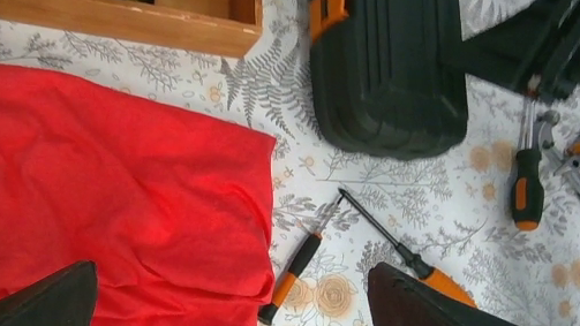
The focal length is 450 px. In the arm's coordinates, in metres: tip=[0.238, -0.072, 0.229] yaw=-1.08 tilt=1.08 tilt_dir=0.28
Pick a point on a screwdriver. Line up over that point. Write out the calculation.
Screwdriver: at (303, 255)
Going straight down, the gripper lands at: (137, 281)
Offset right in the image ≈ 0.145 m
Offset up in the image ≈ 0.025 m
Image right, in the arm's axes = (cos(yaw), sin(yaw)) = (cos(-1.08), sin(-1.08)) = (0.471, -0.882)
Image up, in the arm's axes = (-sin(yaw), cos(yaw)) = (0.882, 0.471)
Move = offset right × image right + offset up × image up = 0.145 × (0.471, -0.882) + 0.025 × (0.882, 0.471) = (0.090, -0.116) m
Goal = tip + move = (0.238, -0.072) + (0.090, -0.116) = (0.328, -0.188) m
Length of the move = √(0.090² + (-0.116)²) = 0.147 m
Lined up before moving (within 0.02 m)? 0.147 ≥ 0.02, so no
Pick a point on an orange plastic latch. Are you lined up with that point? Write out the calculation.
Orange plastic latch: at (329, 12)
Going straight down, the gripper lands at: (137, 281)
Offset right in the image ≈ 0.155 m
Offset up in the image ≈ 0.241 m
Image right, in the arm's axes = (cos(yaw), sin(yaw)) = (cos(-1.08), sin(-1.08)) = (0.471, -0.882)
Image up, in the arm's axes = (-sin(yaw), cos(yaw)) = (0.882, 0.471)
Move = offset right × image right + offset up × image up = 0.155 × (0.471, -0.882) + 0.241 × (0.882, 0.471) = (0.286, -0.023) m
Goal = tip + move = (0.238, -0.072) + (0.286, -0.023) = (0.524, -0.095) m
Length of the move = √(0.286² + (-0.023)²) = 0.287 m
Lined up (within 0.02 m)? 0.287 ≥ 0.02, so no
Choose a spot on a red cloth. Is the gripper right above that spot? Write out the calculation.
Red cloth: at (14, 173)
Going straight down, the gripper lands at: (137, 281)
Offset right in the image ≈ -0.087 m
Offset up in the image ≈ 0.070 m
Image right, in the arm's axes = (cos(yaw), sin(yaw)) = (cos(-1.08), sin(-1.08)) = (0.471, -0.882)
Image up, in the arm's axes = (-sin(yaw), cos(yaw)) = (0.882, 0.471)
Move = offset right × image right + offset up × image up = -0.087 × (0.471, -0.882) + 0.070 × (0.882, 0.471) = (0.021, 0.110) m
Goal = tip + move = (0.238, -0.072) + (0.021, 0.110) = (0.259, 0.038) m
Length of the move = √(0.021² + 0.110²) = 0.112 m
Lined up (within 0.02 m)? 0.112 ≥ 0.02, so no
